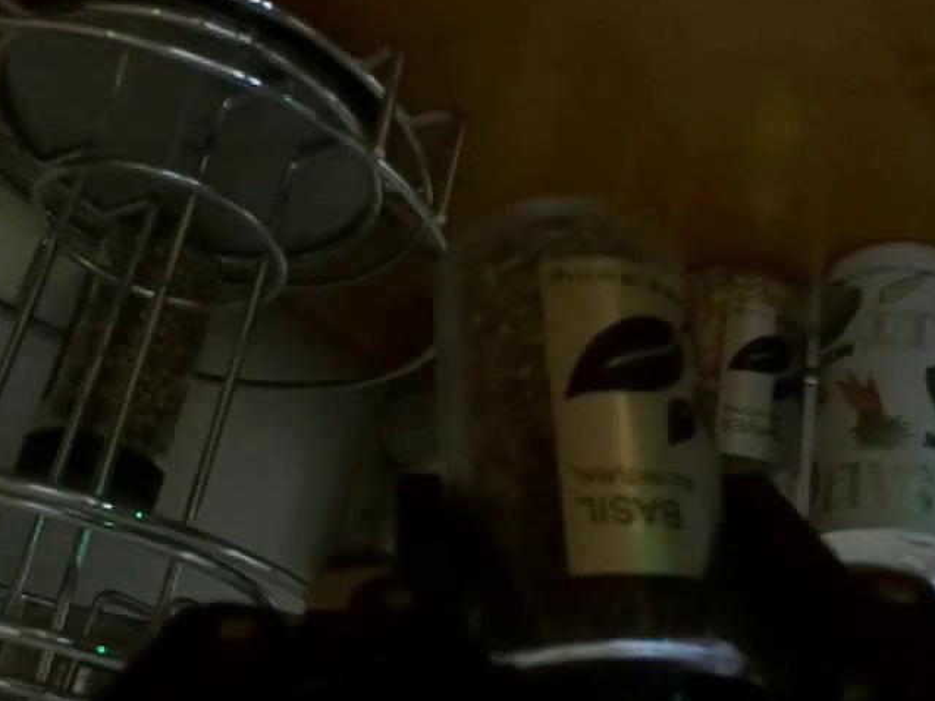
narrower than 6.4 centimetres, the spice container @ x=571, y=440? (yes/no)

yes

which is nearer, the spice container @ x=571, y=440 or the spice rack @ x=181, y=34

the spice container

